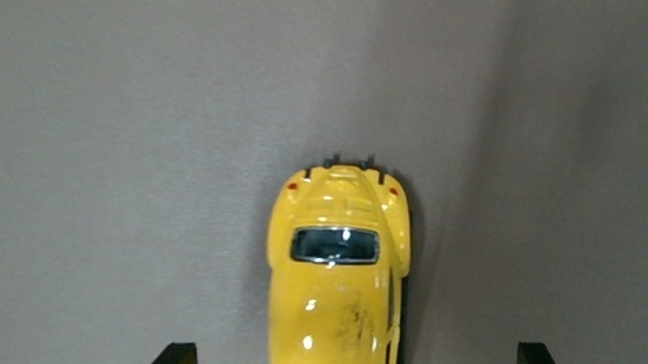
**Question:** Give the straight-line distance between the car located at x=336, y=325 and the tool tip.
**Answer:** 0.011 meters

